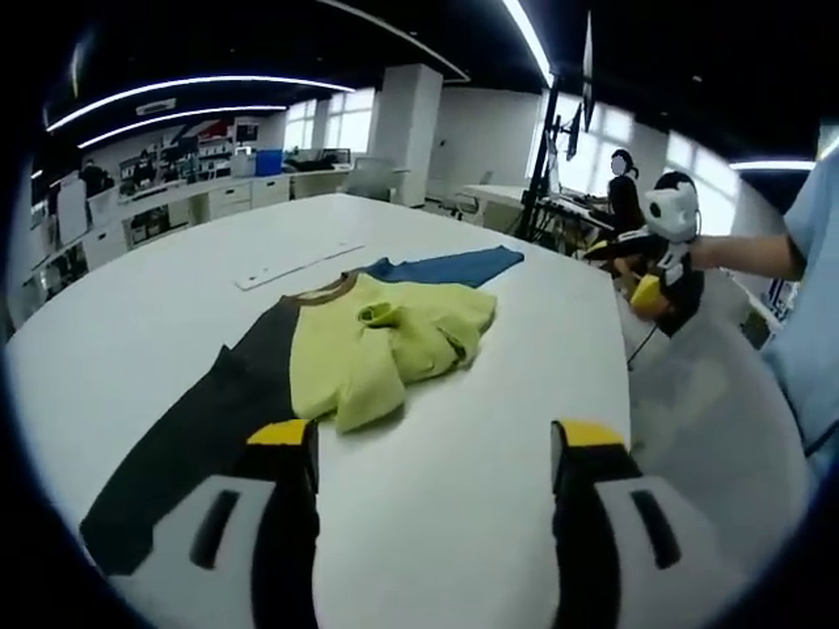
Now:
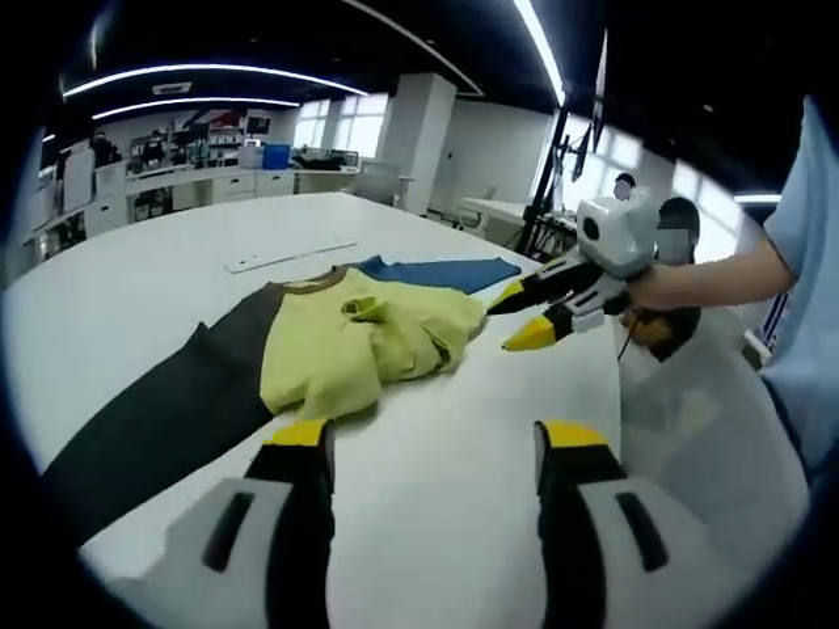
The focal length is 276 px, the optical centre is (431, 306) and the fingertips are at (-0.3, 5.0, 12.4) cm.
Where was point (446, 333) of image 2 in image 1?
[459, 330]
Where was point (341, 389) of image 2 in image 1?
[369, 395]
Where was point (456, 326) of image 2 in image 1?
[468, 322]
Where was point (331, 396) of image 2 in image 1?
[360, 403]
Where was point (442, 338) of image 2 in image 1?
[456, 336]
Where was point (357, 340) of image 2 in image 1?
[376, 346]
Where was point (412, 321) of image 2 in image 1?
[426, 322]
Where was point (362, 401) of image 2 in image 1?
[389, 405]
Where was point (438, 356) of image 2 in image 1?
[454, 354]
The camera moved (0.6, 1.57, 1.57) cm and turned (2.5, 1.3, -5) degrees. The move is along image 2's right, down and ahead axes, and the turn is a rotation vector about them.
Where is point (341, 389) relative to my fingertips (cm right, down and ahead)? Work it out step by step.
In image 1: (369, 395)
Lens distortion: small
Corrected for the turn = (369, 395) rotated by (-2.5, -1.3, 5) degrees = (353, 403)
Disparity in y = 403 − 389 = 14 px
Pixels from centre = 403 − 306 = 97 px
Depth = (focal length × move down − pixels from centre × move ahead) / disparity = (276 × 1.57 − 97 × 1.57) / 14 = (433.32 − 152.29) / 14 = 281.03 / 14 = 20.1 cm
Right of the camera ≈ -7.1 cm
Down from the camera ≈ 6.5 cm
Offset = (right, down, depth) − fingertips = (-7.1, 6.5, 20.1) − (-0.3, 5.0, 12.4) = (-6.8, 1.5, 7.7) cm
Would the fingertips close on that exact spot? no
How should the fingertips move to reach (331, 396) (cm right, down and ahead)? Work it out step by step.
In image 1: (360, 403)
Lens distortion: small
Corrected for the turn = (360, 403) rotated by (-2.5, -1.3, 5) degrees = (343, 410)
Disparity in y = 410 − 396 = 14 px
Pixels from centre = 410 − 306 = 104 px
Depth = (focal length × move down − pixels from centre × move ahead) / disparity = (276 × 1.57 − 104 × 1.57) / 14 = (433.32 − 163.28) / 14 = 270.04 / 14 = 19.3 cm
Right of the camera ≈ -7.7 cm
Down from the camera ≈ 6.9 cm
Offset = (right, down, depth) − fingertips = (-7.7, 6.9, 19.3) − (-0.3, 5.0, 12.4) = (-7.4, 1.9, 6.9) cm
Would the fingertips close on that exact spot? no
